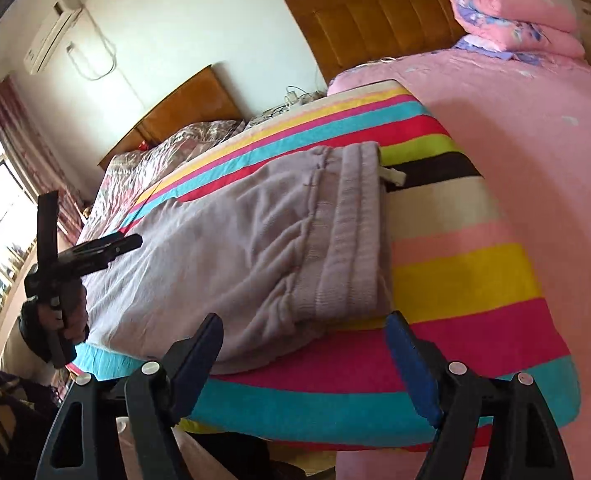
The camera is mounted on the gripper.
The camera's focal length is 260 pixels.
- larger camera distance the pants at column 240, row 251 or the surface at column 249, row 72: surface at column 249, row 72
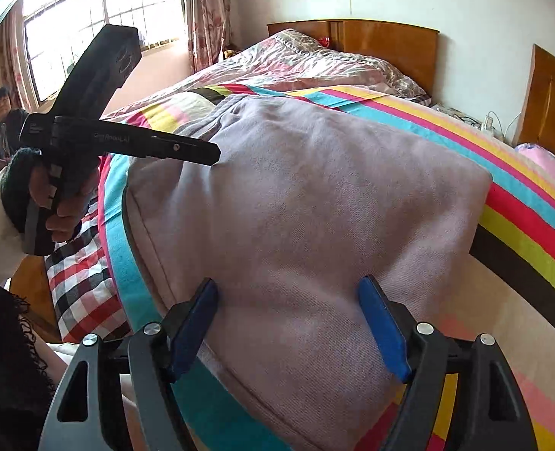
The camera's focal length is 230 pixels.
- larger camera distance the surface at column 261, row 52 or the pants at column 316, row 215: surface at column 261, row 52
